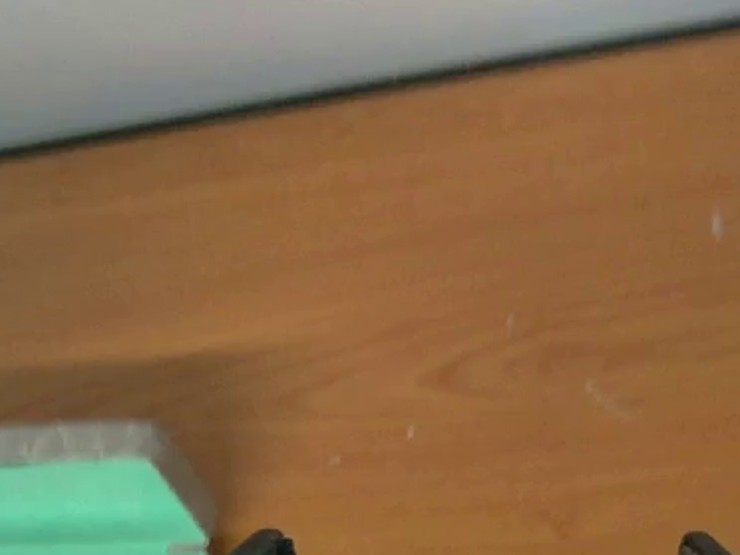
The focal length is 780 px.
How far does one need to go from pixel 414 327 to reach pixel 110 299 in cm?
17.4

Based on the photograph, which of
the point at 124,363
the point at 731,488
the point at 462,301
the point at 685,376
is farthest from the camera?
the point at 124,363

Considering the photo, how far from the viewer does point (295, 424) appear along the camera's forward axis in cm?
36.2

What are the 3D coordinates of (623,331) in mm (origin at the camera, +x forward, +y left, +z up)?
(339, -114, -24)

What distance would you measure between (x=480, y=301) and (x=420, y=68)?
19.2 centimetres

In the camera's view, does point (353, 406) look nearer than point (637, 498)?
No

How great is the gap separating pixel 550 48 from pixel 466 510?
0.971ft

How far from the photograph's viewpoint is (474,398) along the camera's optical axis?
0.34 m

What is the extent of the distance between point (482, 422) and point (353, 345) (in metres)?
0.08

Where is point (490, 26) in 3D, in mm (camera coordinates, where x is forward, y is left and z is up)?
(468, -73, 151)

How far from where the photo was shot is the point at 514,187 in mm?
403

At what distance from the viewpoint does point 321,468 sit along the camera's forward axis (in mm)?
346

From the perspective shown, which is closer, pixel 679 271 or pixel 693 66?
pixel 679 271

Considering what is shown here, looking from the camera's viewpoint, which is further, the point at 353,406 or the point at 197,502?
the point at 353,406

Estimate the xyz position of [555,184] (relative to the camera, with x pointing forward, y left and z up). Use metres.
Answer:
(0.396, -0.096, 0.048)

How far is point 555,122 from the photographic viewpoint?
0.42 m

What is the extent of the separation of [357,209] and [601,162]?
0.13 m

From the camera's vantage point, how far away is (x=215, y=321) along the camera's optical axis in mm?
410

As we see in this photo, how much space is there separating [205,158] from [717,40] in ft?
1.00

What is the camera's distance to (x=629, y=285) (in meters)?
0.35

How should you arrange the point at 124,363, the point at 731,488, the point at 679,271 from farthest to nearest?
the point at 124,363 > the point at 679,271 > the point at 731,488

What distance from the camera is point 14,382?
42.5 cm

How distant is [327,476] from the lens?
34.3cm
